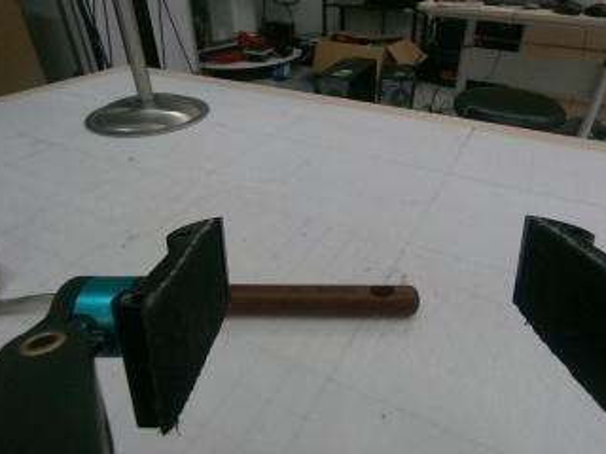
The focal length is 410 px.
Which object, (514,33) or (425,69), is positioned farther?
(425,69)

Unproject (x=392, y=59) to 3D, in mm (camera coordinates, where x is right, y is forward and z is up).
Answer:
(560, 2514, 1040)

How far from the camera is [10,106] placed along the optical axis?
57.4 centimetres

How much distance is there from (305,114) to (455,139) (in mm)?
187

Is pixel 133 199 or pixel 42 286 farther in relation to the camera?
pixel 133 199

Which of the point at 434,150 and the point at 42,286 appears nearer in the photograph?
the point at 42,286

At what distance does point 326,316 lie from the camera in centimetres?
24.0

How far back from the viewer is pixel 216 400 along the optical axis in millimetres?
199

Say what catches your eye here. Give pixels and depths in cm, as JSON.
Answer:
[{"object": "handle", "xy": [322, 301], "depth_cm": 23.2}]

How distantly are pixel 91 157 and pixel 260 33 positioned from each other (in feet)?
10.750

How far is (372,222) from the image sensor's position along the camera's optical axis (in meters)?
0.318

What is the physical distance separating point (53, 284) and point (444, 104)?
7.665 ft

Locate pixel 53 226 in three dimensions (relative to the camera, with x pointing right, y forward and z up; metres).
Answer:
(-0.192, 0.330, 0.001)

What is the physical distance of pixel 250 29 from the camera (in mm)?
3436

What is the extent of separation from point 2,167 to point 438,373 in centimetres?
44.1

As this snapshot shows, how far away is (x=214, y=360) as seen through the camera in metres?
0.218

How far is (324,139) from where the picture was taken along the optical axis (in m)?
0.456

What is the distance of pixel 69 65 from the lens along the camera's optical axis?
2.192m
